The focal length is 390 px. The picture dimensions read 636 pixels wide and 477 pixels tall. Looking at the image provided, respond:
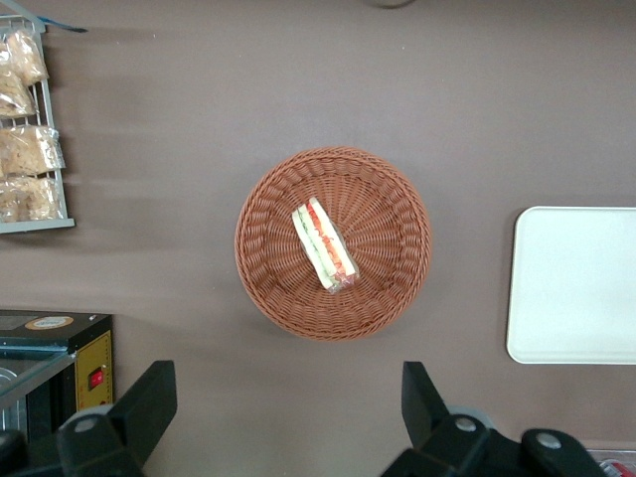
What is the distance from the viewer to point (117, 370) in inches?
25.89

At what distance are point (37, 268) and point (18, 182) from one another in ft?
0.489

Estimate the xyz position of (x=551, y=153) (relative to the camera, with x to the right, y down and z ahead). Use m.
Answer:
(0.371, -0.145, 0.617)

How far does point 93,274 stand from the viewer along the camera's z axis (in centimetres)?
63.9

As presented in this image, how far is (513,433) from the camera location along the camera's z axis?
0.672 metres

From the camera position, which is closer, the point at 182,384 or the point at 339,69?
the point at 339,69

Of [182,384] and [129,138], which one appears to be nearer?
[129,138]

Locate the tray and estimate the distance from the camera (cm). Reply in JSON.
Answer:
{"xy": [576, 283], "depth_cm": 63.9}

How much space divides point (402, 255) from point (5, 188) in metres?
0.607

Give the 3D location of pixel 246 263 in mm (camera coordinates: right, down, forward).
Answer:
(-112, 31, 587)

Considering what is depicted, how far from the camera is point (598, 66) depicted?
0.602 meters

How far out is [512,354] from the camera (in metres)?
0.652

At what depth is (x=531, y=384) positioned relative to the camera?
0.662 m

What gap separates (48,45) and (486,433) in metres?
0.771

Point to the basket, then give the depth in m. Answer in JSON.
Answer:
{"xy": [269, 269], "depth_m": 0.622}

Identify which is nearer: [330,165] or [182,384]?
[330,165]

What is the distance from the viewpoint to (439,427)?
103mm

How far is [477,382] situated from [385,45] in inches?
22.74

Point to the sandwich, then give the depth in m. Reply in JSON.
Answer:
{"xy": [323, 243], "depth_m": 0.533}

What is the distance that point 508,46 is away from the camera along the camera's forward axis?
1.964ft
